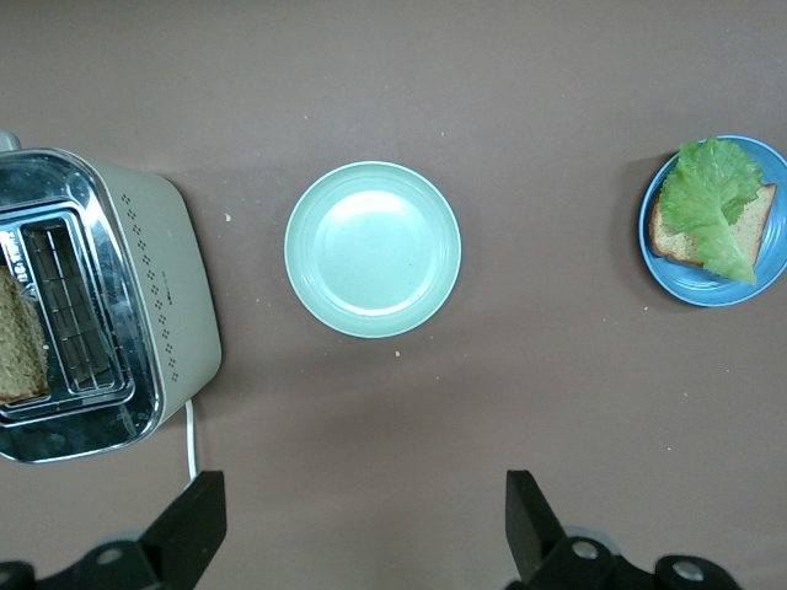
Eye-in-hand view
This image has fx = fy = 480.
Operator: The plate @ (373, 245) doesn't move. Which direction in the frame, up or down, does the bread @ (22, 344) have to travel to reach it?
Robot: up
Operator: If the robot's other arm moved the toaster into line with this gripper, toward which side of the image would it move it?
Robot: right
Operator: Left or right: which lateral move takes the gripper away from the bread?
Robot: right
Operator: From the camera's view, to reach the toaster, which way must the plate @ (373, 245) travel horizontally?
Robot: left
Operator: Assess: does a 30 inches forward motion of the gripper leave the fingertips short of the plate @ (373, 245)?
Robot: nope
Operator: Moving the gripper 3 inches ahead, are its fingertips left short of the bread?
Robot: yep
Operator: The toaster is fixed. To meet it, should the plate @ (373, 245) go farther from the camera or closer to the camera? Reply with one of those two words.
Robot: closer
